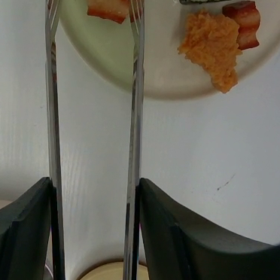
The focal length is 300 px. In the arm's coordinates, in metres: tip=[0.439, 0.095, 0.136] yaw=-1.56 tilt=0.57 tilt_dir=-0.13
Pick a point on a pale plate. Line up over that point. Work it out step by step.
Pale plate: at (155, 74)
Where the gripper would land: (84, 124)
Offset right in the picture ≈ 0.061 m
Offset up in the picture ≈ 0.043 m
Picture right, in the arm's axes = (cos(yaw), sin(yaw)) = (cos(-1.56), sin(-1.56)) = (0.011, -1.000)
Picture up, in the arm's axes = (-sin(yaw), cos(yaw)) = (1.000, 0.011)
Move = offset right × picture right + offset up × picture up = 0.061 × (0.011, -1.000) + 0.043 × (1.000, 0.011) = (0.044, -0.061) m
Goal = tip + move = (0.439, 0.095) + (0.044, -0.061) = (0.483, 0.034) m
Length of the move = √(0.044² + (-0.061)²) = 0.075 m
Lined up to begin with (within 0.02 m)? 0.075 ≥ 0.02, so no
